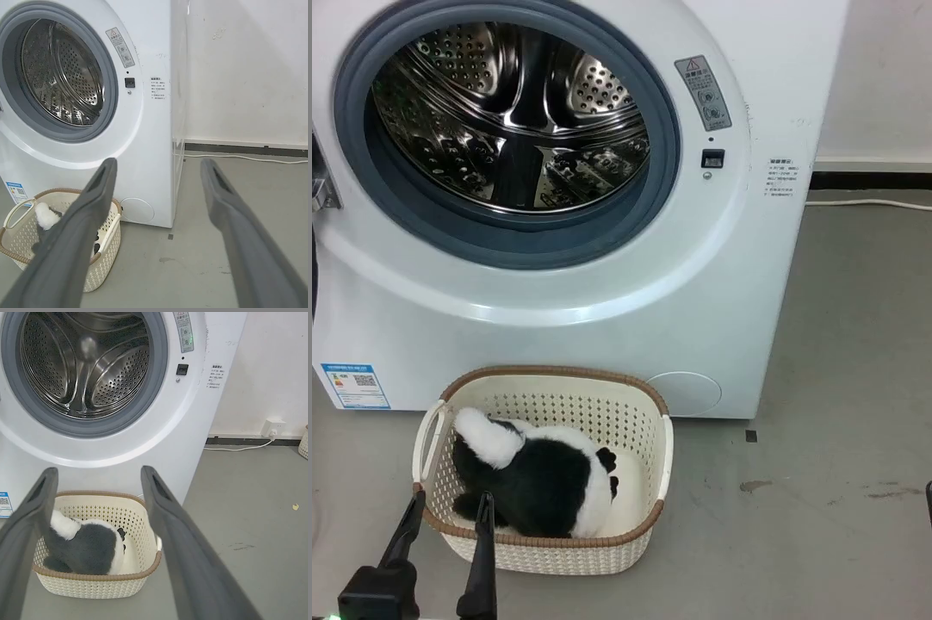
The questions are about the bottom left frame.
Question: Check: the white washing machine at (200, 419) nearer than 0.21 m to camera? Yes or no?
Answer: No.

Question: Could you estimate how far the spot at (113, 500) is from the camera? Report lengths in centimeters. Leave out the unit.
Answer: 58.3

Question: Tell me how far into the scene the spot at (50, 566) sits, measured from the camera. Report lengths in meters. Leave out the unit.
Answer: 0.490

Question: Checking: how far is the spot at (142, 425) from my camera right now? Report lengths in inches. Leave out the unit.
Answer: 20.1

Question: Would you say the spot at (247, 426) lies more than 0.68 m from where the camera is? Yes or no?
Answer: Yes.

